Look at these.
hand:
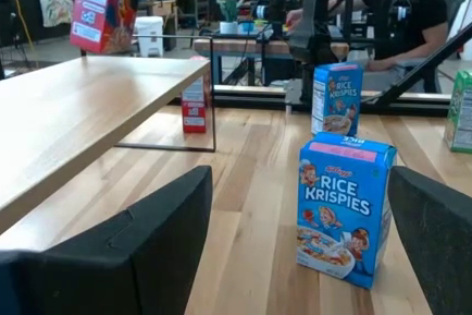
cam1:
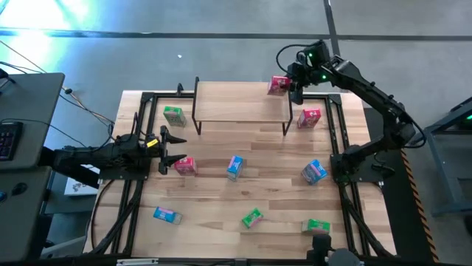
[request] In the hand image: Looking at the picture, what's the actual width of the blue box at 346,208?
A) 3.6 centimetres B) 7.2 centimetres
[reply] B) 7.2 centimetres
